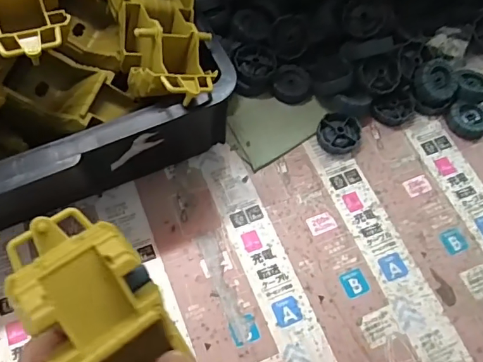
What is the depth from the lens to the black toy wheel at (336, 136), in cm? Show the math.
Edges: (316, 133), (360, 133)
True size parallel to the image plane ≈ 4.0 cm
Size in pixels = 360 − 316 = 44 px
Focal length ≈ 470 px
Distance from the camera = focal length × true size ÷ size in pixels = 470 × 4.0 ÷ 44 = 42.7 cm
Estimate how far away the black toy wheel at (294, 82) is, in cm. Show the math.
Edges: (291, 64), (291, 105)
True size parallel to the image plane ≈ 3.9 cm
Size in pixels = 105 − 64 = 41 px
Distance from the camera = focal length × true size ÷ size in pixels = 470 × 3.9 ÷ 41 = 44.7 cm
